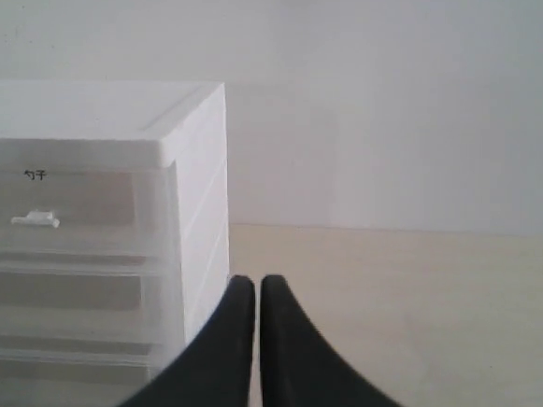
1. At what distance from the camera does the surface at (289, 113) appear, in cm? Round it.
Estimated at 62 cm.
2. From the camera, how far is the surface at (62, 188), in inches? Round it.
Estimated at 11 in.
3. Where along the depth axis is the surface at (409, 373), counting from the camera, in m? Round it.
About 0.39 m.
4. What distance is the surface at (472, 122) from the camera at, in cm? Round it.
60 cm or so.
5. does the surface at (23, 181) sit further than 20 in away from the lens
No
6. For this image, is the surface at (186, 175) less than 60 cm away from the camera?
Yes
